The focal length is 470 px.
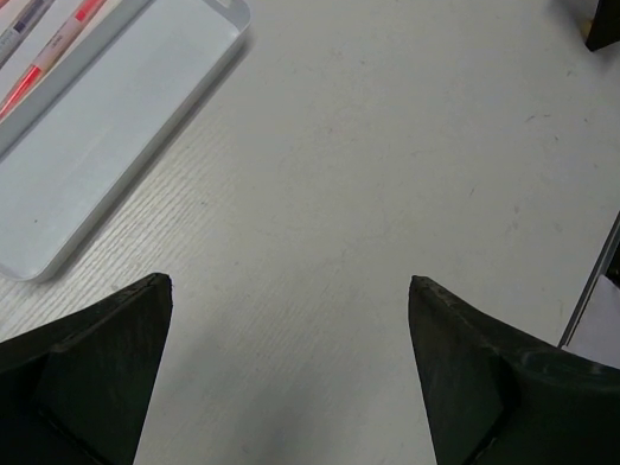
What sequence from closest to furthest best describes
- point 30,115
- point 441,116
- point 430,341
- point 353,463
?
point 430,341 → point 30,115 → point 353,463 → point 441,116

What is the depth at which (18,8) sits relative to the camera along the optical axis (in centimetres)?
33.8

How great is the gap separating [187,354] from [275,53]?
259mm

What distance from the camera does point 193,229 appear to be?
14.02 inches

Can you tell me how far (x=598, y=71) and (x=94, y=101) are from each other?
52.7cm

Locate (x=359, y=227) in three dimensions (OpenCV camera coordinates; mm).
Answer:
(43, -4, 401)

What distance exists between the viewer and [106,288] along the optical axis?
12.97 inches

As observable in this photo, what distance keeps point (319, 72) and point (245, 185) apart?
4.96 inches

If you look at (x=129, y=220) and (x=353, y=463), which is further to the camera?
(x=353, y=463)

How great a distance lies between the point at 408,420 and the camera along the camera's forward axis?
385 mm

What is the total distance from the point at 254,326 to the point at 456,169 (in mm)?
241

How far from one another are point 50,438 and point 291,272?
29.7 centimetres

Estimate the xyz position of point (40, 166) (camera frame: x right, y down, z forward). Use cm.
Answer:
(-19.2, -4.7, 32.6)

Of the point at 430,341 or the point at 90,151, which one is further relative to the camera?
the point at 90,151

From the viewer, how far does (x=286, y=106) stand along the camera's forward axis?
1.305 ft

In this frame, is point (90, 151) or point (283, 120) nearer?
point (90, 151)

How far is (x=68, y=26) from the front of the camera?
0.34 metres

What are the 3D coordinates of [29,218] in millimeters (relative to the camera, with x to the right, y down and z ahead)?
(-196, -9, 319)

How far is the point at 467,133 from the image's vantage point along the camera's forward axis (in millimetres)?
454

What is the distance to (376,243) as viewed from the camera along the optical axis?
0.40 m

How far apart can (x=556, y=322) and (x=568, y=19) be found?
340 mm

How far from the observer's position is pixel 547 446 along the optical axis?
2.52 inches

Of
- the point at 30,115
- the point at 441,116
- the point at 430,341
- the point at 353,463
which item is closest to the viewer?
the point at 430,341
